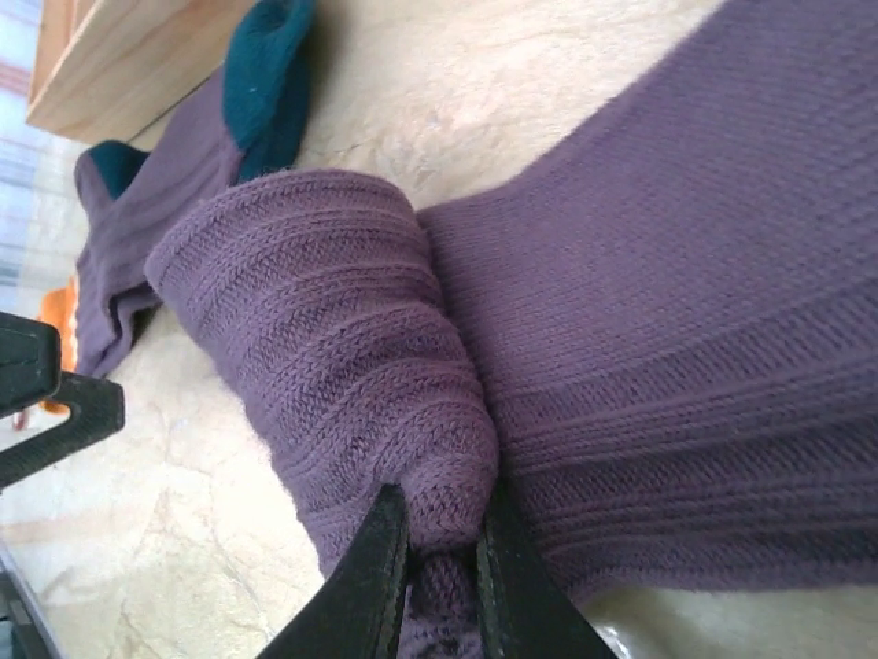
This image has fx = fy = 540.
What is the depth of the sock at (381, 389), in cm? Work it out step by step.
Physical span ≈ 3.9 cm
Edges: (272, 455), (460, 342)
Apparent span = sqrt((460 - 272)^2 + (455 - 342)^2) = 219 px
Distance from the camera = focal length * physical span / apparent span = 540 * 3.9 / 219 = 9.6 cm
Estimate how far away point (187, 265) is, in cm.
9.8
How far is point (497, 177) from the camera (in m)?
0.12
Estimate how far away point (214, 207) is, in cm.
9.5
